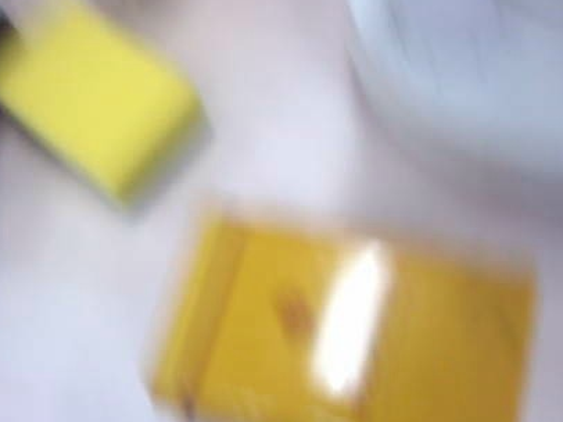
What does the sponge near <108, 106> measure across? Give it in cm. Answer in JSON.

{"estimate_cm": 7.3}

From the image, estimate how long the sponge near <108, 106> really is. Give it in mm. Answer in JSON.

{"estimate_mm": 108}

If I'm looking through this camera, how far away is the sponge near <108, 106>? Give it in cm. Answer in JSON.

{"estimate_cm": 31.6}

